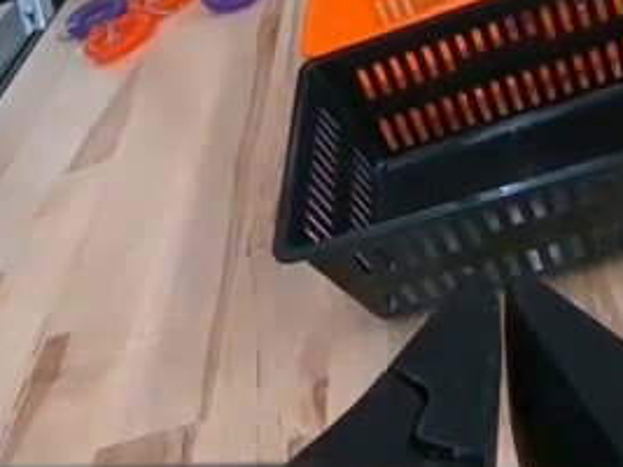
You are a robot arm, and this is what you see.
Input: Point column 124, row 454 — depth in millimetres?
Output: 272 mm
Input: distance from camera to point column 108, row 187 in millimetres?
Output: 411 mm
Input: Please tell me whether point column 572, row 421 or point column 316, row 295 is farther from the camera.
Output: Point column 316, row 295
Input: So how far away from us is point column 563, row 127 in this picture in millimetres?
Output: 287 mm
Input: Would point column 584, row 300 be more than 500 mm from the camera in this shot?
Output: No
